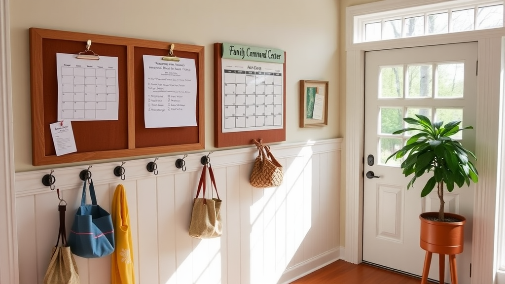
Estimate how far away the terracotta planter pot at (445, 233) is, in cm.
302.5
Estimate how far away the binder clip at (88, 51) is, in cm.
221.9
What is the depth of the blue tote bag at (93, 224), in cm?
217.2
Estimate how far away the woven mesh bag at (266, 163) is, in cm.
302.5
